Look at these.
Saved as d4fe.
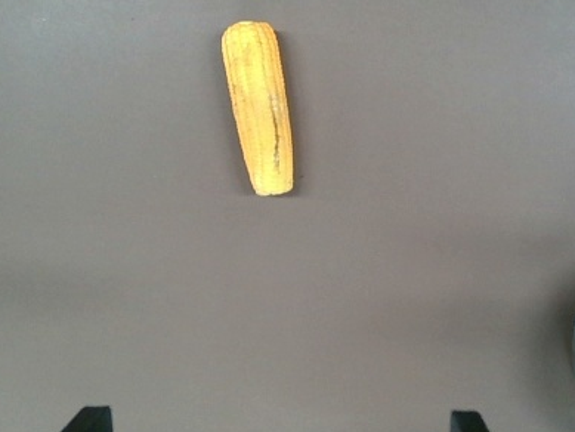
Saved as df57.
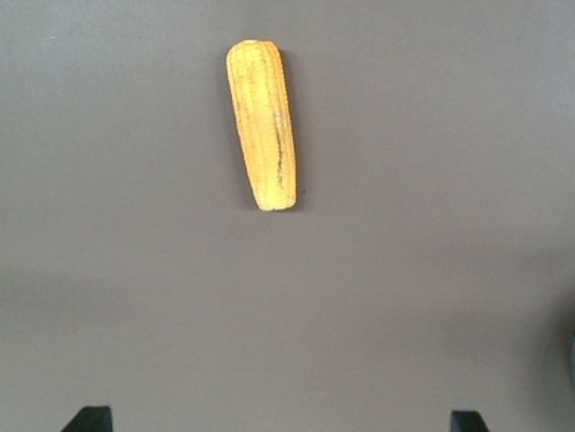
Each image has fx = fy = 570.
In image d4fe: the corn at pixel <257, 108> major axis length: 0.155m
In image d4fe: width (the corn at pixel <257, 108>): 0.048m
